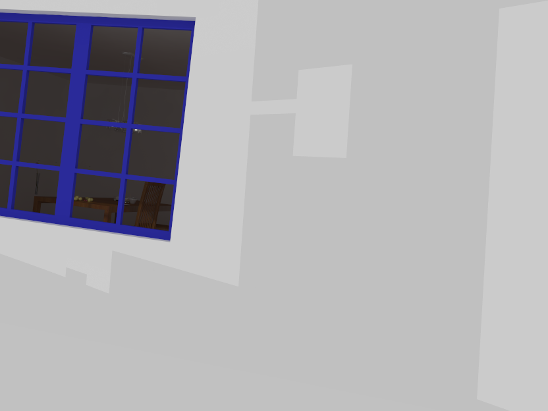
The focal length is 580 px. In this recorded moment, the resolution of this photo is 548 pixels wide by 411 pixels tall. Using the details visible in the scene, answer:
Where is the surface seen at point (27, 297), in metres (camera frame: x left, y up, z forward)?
(1.66, -0.62, 3.97)

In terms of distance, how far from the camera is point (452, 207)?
327 cm

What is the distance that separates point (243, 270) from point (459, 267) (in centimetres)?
126

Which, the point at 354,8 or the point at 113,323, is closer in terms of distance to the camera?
the point at 354,8

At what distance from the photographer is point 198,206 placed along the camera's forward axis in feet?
12.0

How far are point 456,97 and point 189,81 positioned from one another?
1.62 meters

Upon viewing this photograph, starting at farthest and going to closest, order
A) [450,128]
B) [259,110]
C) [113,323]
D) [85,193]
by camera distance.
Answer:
[85,193]
[113,323]
[259,110]
[450,128]

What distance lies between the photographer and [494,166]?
3.21 metres

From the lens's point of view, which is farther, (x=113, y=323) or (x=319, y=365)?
(x=113, y=323)

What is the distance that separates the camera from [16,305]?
13.1 feet

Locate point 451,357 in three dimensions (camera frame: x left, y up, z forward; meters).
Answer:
(-0.99, -0.85, 3.28)

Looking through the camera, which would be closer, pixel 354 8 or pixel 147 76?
pixel 354 8

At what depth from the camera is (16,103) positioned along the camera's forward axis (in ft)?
27.9

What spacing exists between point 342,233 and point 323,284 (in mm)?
325

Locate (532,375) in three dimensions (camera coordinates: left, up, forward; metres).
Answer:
(-1.40, -0.92, 3.17)

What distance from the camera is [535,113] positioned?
3.16 meters

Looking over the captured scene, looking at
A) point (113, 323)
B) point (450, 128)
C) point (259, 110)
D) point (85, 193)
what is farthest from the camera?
point (85, 193)

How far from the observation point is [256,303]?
11.7 ft

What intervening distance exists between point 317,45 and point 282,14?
299mm

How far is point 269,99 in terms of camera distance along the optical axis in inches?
139

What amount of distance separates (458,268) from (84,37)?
2840 millimetres

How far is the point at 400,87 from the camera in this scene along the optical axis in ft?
11.0

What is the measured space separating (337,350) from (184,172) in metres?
1.43
